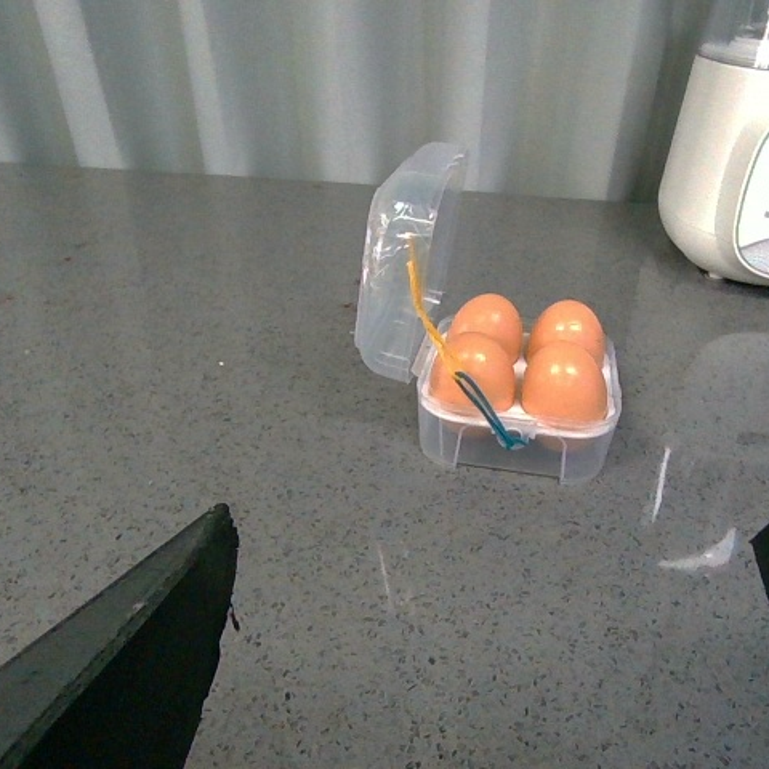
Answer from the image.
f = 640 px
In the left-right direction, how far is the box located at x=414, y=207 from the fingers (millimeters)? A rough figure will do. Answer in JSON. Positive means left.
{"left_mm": 19}

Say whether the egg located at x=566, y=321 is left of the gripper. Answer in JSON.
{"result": false}

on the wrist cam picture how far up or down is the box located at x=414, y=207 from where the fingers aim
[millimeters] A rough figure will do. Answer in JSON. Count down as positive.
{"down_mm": -6}

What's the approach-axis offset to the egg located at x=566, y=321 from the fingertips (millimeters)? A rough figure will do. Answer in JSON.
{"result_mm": 226}

